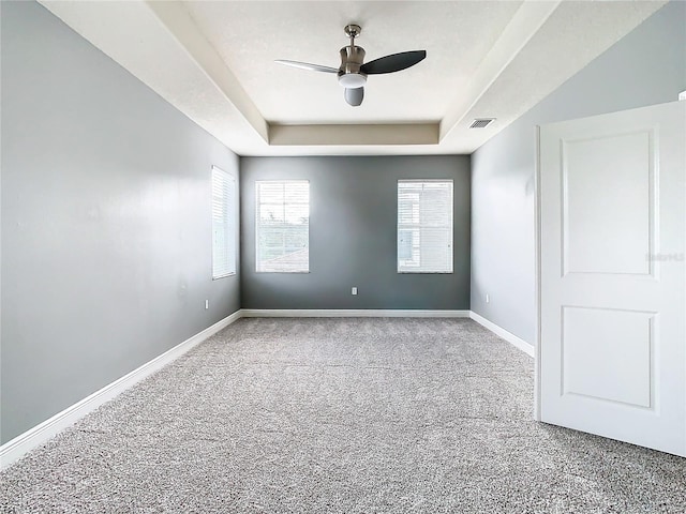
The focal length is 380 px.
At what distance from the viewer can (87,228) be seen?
2600mm

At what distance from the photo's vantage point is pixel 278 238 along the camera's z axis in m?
6.23

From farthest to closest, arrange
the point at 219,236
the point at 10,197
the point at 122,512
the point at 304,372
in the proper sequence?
the point at 219,236, the point at 304,372, the point at 10,197, the point at 122,512

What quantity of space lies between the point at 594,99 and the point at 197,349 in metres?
4.42

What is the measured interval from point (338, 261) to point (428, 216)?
164 cm

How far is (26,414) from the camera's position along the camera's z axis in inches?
83.1

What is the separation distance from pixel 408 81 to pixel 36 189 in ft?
10.9

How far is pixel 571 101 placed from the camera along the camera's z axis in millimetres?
3258

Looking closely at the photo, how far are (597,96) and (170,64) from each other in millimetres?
3314

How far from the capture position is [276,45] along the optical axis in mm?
3158

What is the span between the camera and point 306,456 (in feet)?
6.64

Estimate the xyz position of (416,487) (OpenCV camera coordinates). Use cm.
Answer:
(34, 108, 176)

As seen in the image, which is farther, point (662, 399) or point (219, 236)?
point (219, 236)

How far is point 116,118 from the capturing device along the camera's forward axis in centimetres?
291

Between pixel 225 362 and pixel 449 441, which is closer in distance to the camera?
pixel 449 441

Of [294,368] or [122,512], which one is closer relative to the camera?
[122,512]

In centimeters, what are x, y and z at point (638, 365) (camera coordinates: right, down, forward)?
(166, 61, 213)

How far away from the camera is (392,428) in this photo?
7.67 ft

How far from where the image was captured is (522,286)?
419 centimetres

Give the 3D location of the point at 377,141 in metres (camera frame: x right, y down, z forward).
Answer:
(0.50, -1.66, 5.46)

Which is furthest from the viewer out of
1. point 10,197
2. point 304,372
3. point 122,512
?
point 304,372

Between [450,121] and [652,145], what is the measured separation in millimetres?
2912

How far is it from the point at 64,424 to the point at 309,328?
3210 mm
